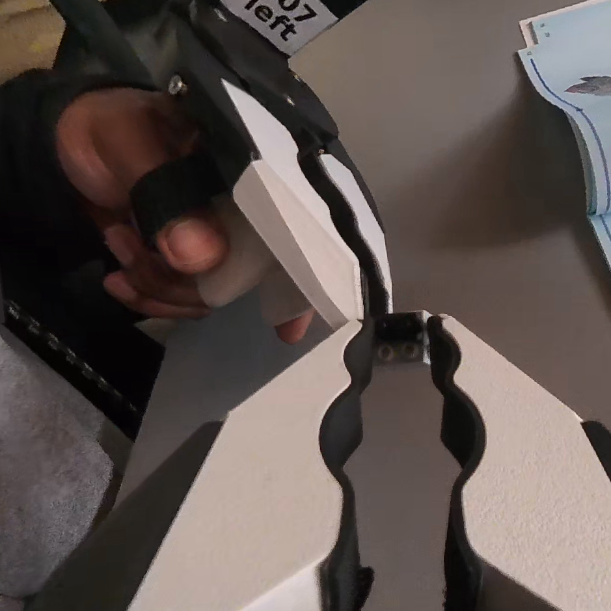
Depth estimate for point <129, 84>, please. 25 cm
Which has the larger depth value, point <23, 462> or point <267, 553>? point <23, 462>
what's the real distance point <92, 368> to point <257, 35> 19 cm
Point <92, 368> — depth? 32 cm
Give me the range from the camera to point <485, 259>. 26 cm
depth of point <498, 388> 10 cm
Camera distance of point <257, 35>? 25 cm
